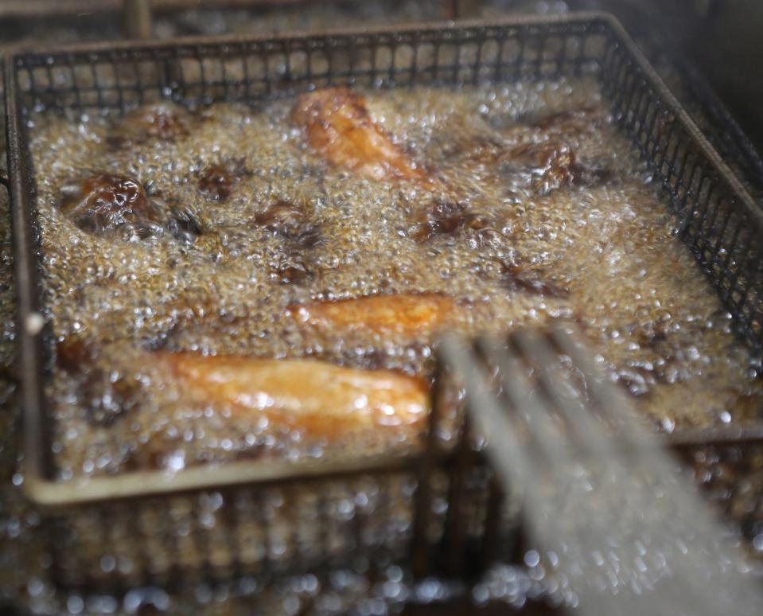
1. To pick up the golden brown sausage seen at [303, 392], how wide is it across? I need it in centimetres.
2.4 centimetres
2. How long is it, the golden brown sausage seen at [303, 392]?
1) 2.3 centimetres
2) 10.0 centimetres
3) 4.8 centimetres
2
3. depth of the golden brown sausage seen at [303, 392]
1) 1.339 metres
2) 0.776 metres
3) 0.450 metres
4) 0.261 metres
3
